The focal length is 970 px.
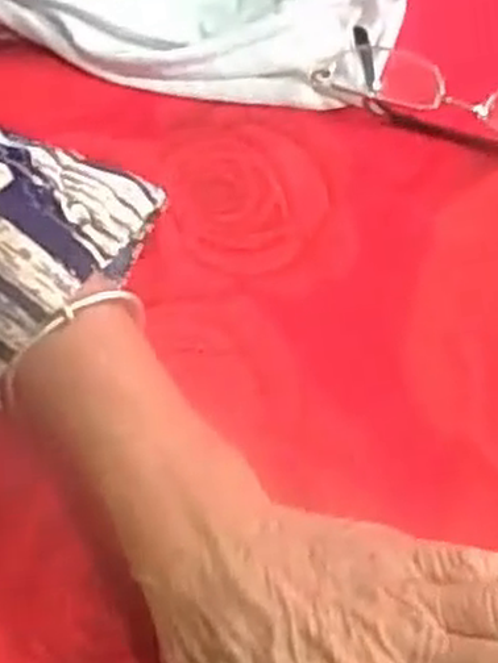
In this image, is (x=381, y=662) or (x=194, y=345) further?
(x=194, y=345)

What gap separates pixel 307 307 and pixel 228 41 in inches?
4.76

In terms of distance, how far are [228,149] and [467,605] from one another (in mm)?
211

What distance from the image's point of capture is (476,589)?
33.1 cm

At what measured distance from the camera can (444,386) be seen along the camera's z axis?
0.39m

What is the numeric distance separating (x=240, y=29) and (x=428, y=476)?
0.659 ft

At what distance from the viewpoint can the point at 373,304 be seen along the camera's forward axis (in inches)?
15.70

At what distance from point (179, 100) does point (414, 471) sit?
191mm

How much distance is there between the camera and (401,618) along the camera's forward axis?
32.1cm

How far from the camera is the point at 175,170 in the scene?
419mm

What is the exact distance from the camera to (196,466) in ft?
1.05

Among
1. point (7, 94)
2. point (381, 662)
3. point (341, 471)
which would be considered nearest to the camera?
point (381, 662)

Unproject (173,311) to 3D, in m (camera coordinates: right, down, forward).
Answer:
(-0.030, -0.009, 0.390)

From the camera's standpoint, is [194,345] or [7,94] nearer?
[194,345]

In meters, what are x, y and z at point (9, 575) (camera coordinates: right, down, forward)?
(-0.083, 0.084, 0.356)

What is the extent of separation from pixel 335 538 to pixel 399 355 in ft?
0.29

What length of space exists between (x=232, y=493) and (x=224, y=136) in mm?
171

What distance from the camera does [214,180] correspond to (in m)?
0.42

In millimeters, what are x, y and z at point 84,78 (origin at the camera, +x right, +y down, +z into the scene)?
(-74, -114, 429)

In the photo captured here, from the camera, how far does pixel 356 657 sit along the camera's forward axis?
30.7 cm

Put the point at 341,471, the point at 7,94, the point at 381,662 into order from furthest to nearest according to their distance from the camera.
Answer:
the point at 7,94 → the point at 341,471 → the point at 381,662

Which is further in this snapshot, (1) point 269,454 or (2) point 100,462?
(1) point 269,454

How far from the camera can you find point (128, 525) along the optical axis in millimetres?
313
